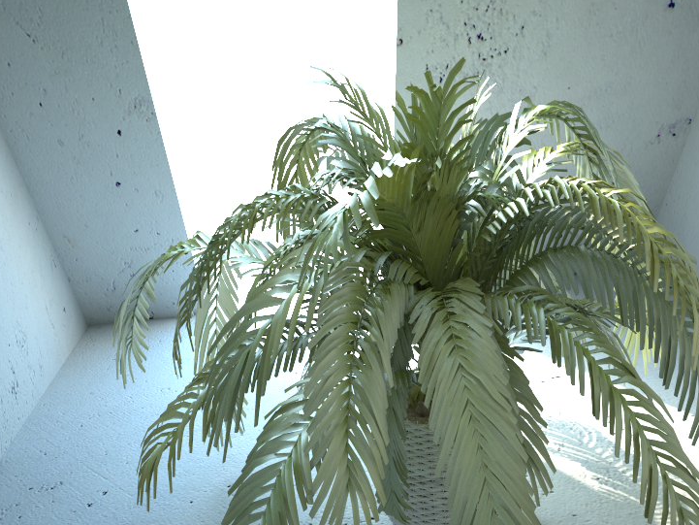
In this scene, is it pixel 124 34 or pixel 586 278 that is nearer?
pixel 586 278

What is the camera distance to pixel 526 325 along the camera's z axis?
4.21 ft

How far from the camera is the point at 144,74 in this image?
7.37 feet

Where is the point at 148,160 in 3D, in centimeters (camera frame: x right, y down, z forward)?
(-58, -30, 249)

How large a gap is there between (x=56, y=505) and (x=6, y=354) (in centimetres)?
51

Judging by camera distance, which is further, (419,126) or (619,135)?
(619,135)

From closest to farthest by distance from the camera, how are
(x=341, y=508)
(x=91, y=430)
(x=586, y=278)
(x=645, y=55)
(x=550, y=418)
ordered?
(x=341, y=508) < (x=586, y=278) < (x=550, y=418) < (x=91, y=430) < (x=645, y=55)

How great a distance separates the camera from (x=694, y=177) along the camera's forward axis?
2.66 meters

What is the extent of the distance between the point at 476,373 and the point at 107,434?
4.33 feet

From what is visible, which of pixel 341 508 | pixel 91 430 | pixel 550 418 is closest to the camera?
pixel 341 508

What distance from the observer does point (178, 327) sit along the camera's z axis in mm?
1420

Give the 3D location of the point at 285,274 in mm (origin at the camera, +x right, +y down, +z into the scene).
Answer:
(-99, 18, 1335)

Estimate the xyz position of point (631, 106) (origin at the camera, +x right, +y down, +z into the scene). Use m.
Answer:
(0.84, -0.47, 2.54)

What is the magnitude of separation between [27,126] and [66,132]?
4.0 inches

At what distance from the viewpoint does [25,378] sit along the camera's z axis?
7.77ft

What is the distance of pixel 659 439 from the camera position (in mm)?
1938

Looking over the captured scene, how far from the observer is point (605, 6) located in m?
2.24

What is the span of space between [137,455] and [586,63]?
5.19 ft

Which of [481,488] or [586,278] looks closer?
[481,488]

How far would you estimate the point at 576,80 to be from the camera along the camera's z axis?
243cm

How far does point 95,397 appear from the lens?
2452mm

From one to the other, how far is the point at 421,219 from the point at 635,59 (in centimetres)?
130

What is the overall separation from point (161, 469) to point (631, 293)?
1188 mm
